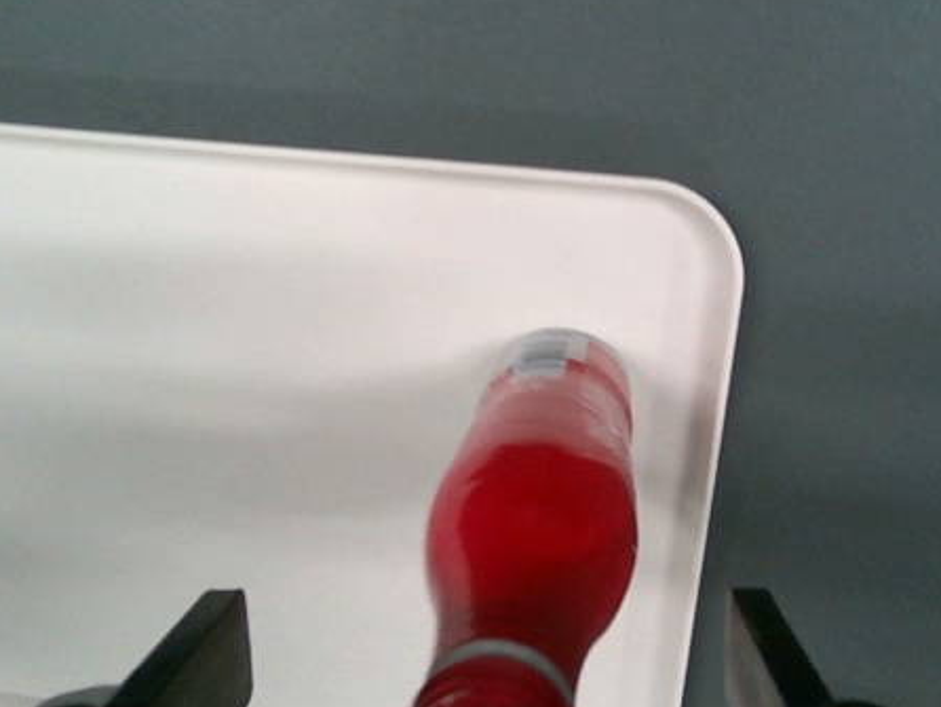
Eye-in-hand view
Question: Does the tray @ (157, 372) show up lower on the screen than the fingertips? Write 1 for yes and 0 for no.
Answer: 0

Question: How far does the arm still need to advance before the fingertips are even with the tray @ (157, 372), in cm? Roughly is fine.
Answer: 16 centimetres

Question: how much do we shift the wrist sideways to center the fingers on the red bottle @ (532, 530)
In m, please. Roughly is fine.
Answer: 0.01 metres to the right

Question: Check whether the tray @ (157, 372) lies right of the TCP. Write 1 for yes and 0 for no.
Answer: 0

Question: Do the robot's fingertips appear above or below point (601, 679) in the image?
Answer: above

